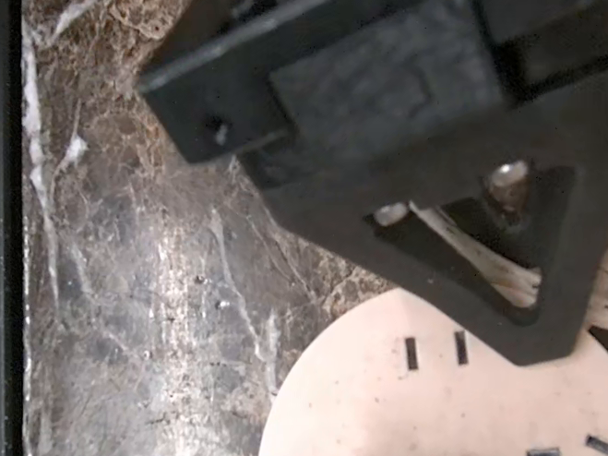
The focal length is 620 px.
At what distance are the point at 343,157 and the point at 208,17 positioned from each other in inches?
1.06

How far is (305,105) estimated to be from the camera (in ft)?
0.267

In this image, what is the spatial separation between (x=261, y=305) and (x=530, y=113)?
0.393ft

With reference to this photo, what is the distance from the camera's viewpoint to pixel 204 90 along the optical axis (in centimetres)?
8.3

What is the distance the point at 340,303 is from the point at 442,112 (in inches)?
4.62

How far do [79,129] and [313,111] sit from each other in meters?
0.160

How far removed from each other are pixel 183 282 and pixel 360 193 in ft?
0.355

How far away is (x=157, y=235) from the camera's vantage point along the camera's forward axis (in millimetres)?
206

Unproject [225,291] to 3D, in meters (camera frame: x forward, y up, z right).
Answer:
(0.197, -0.020, -0.024)

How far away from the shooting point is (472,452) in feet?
0.478

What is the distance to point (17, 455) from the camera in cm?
19.6

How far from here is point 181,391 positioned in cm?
19.1

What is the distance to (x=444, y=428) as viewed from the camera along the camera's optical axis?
0.148 meters

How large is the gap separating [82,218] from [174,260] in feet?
0.116

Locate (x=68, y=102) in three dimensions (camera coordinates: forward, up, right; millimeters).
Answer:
(225, 39, -80)

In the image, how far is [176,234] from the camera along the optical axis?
0.205m

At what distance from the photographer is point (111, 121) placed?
22.0 cm

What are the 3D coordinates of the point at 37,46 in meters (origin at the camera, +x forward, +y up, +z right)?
(0.232, 0.057, -0.092)
